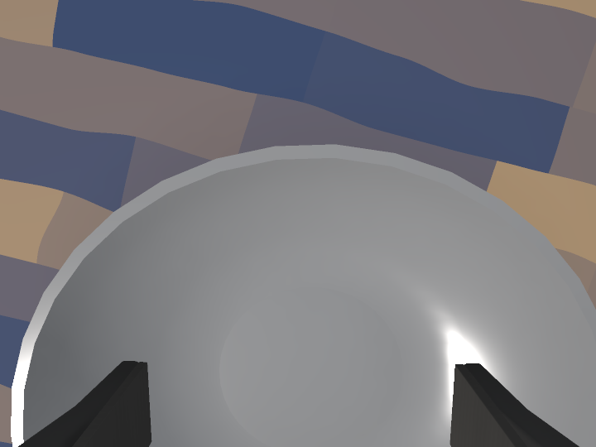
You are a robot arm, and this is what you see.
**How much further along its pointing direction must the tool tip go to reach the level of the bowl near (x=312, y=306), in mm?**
The forward offset of the bowl near (x=312, y=306) from the gripper's fingertips along the gripper's pointing direction is 32 mm.

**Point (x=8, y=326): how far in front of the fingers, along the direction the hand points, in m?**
The axial distance from the jaws to point (x=8, y=326) is 0.036 m.

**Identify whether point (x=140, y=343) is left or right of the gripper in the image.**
Relative to my fingers, point (x=140, y=343) is on my left.

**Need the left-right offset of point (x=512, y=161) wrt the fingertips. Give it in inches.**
The left-right offset of point (x=512, y=161) with respect to the end effector is 2.7 in right.

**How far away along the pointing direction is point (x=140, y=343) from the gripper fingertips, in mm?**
The gripper's remaining advance to be level with point (x=140, y=343) is 22 mm.

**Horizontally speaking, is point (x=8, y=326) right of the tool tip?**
No

